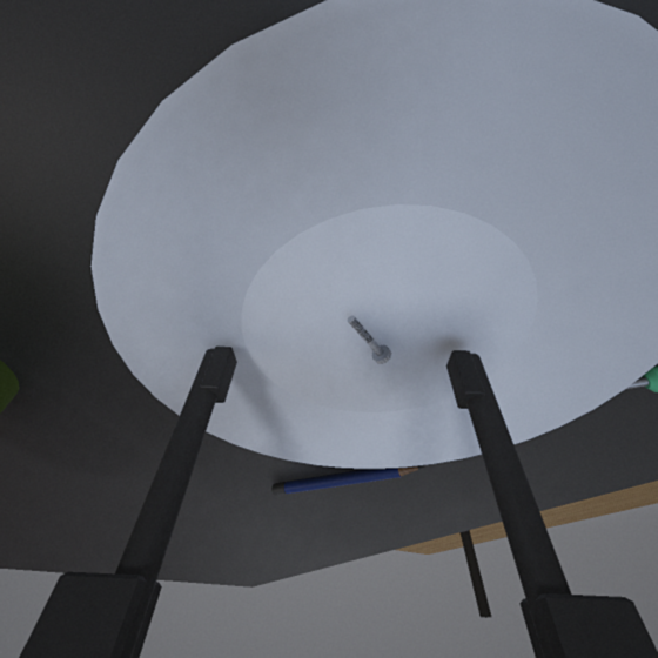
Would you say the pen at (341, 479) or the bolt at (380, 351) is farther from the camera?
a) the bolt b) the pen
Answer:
b)
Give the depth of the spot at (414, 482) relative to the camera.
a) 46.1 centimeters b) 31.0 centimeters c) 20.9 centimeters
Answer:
b)
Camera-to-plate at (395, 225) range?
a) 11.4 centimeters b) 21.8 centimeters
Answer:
a)
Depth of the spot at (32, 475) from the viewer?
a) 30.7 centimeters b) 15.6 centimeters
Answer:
a)
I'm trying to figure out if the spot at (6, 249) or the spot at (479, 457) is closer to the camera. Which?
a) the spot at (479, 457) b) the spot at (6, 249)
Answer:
b)
